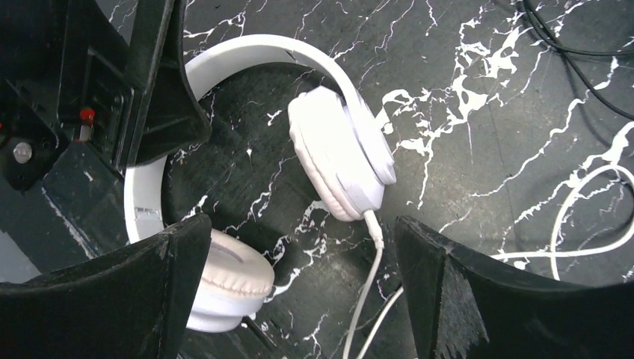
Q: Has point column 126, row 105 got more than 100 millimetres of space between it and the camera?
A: yes
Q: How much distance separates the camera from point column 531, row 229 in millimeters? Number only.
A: 227
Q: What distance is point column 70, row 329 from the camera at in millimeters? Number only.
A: 63
